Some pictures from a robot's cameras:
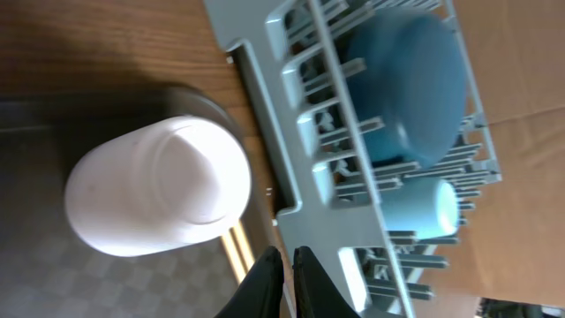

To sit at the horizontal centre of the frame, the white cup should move right.
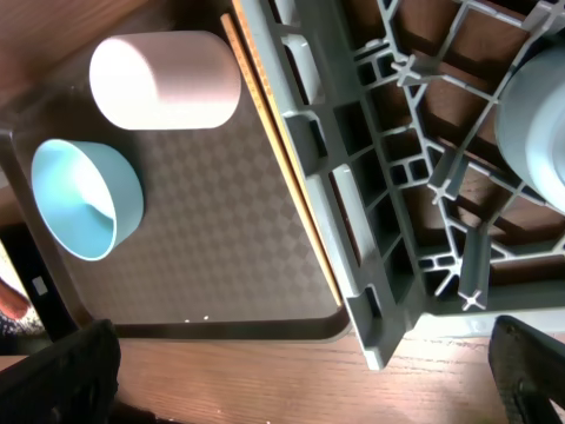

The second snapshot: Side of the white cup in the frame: left.
